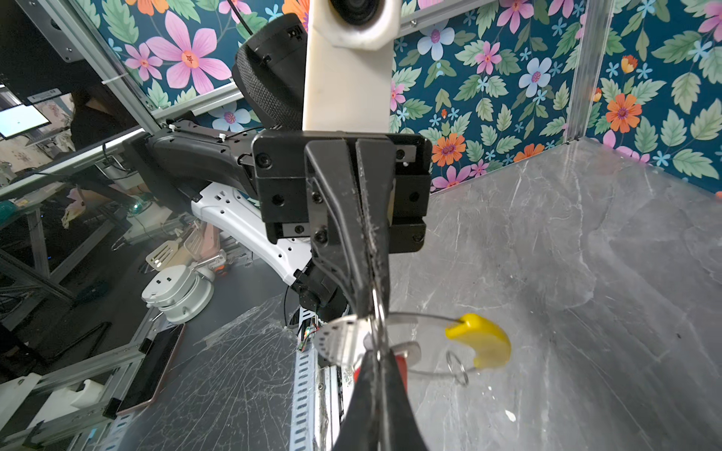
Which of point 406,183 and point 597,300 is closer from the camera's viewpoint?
point 406,183

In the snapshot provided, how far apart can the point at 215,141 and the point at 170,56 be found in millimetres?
390

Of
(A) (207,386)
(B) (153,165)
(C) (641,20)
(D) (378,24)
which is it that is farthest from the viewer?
(C) (641,20)

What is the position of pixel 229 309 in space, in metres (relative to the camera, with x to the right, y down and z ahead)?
(-0.362, 0.209, 0.616)

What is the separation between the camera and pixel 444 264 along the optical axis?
0.541 m

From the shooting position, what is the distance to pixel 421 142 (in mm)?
159

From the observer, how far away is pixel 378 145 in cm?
12.9

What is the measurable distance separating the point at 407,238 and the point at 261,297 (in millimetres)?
565

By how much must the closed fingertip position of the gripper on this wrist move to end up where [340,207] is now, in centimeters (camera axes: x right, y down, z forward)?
(-1.4, -5.4, 0.5)

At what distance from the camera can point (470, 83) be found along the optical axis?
2.124 ft

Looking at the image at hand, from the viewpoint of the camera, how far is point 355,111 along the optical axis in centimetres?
14.6

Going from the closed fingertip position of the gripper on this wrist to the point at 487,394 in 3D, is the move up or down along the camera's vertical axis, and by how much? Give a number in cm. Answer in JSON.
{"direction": "down", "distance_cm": 18.6}

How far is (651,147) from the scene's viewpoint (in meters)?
0.582

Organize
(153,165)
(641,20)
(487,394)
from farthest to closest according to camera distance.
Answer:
(641,20)
(487,394)
(153,165)

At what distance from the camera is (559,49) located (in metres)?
0.640

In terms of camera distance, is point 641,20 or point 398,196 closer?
point 398,196

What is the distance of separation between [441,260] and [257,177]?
475 mm

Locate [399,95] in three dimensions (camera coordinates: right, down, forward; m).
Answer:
(0.053, -0.285, 0.631)

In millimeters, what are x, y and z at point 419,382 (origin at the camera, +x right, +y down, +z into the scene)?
(64, 241, 395)

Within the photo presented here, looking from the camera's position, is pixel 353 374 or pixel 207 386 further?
pixel 207 386

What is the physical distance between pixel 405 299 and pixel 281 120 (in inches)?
15.63

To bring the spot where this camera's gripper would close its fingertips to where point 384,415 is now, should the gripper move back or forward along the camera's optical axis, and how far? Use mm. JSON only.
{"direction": "back", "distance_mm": 36}

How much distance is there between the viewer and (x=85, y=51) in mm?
457

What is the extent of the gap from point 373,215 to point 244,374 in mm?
540

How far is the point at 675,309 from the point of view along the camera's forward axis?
0.368 m

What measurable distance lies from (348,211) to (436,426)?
384 millimetres

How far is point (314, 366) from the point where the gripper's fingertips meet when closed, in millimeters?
428
